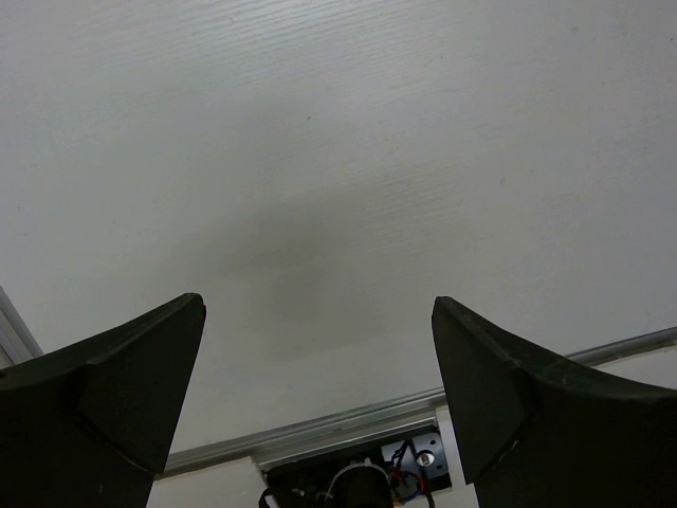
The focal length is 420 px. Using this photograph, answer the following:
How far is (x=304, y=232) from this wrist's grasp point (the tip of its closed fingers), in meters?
0.216

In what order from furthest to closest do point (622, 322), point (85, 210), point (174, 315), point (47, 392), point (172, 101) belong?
point (622, 322), point (85, 210), point (172, 101), point (174, 315), point (47, 392)

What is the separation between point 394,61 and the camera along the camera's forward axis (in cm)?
31.5

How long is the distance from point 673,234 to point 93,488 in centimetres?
48.0

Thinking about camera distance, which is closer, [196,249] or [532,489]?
[532,489]

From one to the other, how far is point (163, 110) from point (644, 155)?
0.402m

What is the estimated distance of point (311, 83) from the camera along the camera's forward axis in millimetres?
317

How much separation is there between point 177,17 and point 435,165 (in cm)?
22.5

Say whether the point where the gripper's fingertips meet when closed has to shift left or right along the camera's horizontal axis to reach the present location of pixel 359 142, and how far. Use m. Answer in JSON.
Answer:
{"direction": "right", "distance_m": 0.028}

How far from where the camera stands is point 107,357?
8.9 cm

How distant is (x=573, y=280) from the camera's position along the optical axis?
39.6 cm

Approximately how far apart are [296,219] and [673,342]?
16.27 inches

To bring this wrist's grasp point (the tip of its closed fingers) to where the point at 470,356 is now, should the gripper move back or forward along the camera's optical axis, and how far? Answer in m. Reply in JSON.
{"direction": "back", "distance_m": 0.042}

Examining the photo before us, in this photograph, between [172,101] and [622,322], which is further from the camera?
[622,322]

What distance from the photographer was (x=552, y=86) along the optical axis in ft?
1.076

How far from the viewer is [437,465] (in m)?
0.469

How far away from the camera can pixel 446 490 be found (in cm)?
48.6

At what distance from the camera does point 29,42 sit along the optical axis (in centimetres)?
29.6

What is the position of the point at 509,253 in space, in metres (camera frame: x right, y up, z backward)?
(0.164, 0.004, -0.381)

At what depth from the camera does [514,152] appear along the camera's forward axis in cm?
34.6

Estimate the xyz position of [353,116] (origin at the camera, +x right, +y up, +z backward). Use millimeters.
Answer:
(18, 111, -328)

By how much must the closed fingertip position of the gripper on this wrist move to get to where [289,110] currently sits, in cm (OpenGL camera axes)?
(-2.7, 13.2, -17.4)

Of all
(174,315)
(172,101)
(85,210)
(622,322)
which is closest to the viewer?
(174,315)

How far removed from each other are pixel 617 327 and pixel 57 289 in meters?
0.541

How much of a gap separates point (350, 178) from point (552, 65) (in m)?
0.181

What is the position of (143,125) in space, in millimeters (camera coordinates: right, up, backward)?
(-146, 103, -321)

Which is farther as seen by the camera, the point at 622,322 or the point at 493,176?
the point at 622,322
